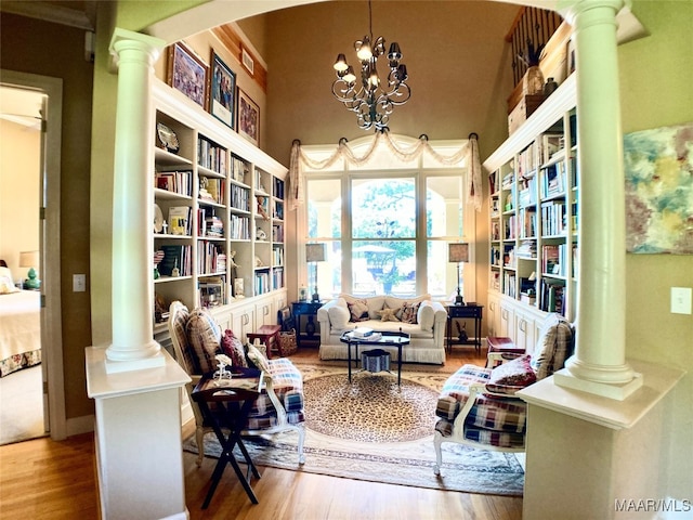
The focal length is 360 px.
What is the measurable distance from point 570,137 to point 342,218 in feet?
11.4

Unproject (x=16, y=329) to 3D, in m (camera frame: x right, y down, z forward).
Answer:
(-3.76, 0.80, 4.15)

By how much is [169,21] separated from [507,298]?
425 cm

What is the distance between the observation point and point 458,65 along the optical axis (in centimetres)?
539

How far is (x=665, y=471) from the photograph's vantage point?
173 cm

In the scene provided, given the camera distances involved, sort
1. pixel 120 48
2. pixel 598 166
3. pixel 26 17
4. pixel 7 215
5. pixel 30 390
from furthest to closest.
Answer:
pixel 7 215 > pixel 30 390 > pixel 26 17 > pixel 120 48 > pixel 598 166

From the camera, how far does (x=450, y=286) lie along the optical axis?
5.66m

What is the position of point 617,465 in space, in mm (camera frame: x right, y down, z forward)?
(1053, 797, 1414)

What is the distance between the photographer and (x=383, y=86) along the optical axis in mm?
5617

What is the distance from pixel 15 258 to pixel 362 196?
237 inches

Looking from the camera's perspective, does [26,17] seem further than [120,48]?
Yes

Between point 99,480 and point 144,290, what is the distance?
122 cm

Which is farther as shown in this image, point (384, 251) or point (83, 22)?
point (384, 251)

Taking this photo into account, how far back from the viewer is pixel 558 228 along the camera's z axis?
3.10 m

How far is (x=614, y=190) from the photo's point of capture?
4.95 ft

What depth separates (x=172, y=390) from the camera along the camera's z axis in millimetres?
1729

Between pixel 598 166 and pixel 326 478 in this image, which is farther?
pixel 326 478

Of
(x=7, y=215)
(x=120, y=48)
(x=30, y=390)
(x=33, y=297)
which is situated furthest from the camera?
(x=7, y=215)

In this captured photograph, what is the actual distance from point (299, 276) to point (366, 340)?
2286 millimetres

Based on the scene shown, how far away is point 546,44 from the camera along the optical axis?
382cm

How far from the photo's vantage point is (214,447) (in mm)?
2562

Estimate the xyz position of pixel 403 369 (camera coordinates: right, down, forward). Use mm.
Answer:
(665, 1285, 4258)

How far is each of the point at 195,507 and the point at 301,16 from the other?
6313mm
